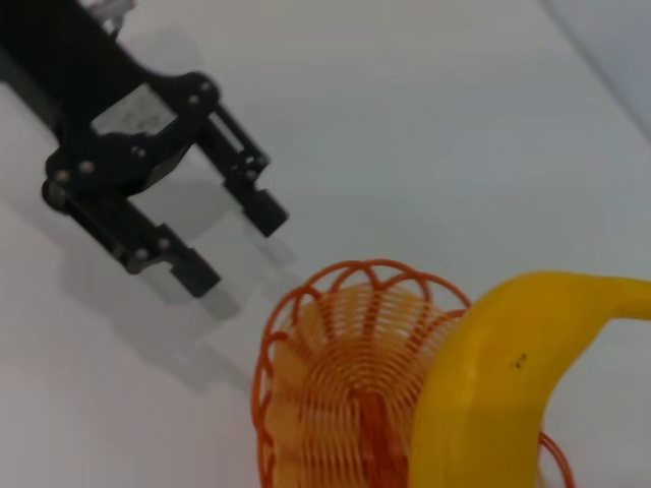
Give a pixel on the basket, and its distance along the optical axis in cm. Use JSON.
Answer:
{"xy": [336, 407], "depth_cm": 27.4}

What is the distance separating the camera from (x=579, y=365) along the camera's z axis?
0.321m

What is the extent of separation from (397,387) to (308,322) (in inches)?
2.00

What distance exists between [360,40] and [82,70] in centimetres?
25.1

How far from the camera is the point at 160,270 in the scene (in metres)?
0.306

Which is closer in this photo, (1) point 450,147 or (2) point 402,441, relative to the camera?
(2) point 402,441

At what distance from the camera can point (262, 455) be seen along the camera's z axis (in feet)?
0.854

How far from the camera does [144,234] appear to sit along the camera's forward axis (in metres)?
0.230

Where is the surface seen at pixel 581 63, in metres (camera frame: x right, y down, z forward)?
(0.192, -0.140, 0.479)

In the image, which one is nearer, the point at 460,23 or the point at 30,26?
the point at 30,26

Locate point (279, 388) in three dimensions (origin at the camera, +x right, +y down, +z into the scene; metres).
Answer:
(-0.023, 0.061, 0.263)

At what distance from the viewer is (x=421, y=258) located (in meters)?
0.341

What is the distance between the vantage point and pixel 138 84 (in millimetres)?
243

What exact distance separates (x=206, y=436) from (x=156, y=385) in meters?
0.032

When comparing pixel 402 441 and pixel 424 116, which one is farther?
pixel 424 116

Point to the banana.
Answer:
(488, 386)

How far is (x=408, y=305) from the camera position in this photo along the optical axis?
0.959 ft

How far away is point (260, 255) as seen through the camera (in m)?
0.323

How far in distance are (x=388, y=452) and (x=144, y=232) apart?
0.138 m
